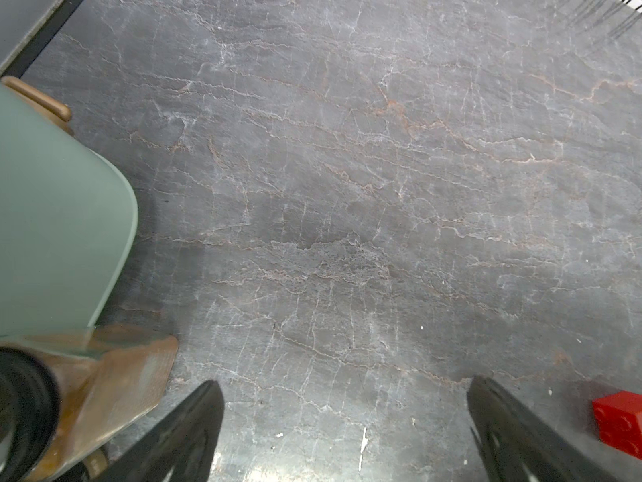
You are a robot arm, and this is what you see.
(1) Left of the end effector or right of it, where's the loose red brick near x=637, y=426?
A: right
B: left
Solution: A
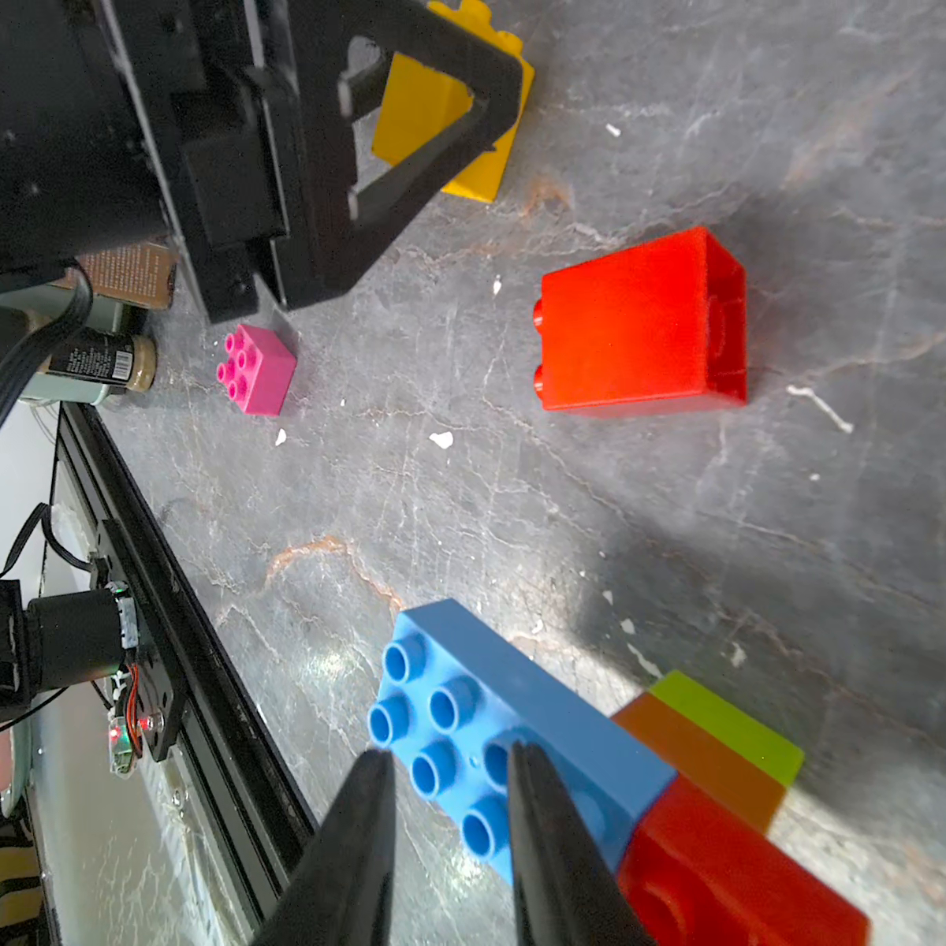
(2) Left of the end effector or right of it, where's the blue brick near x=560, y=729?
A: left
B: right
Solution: B
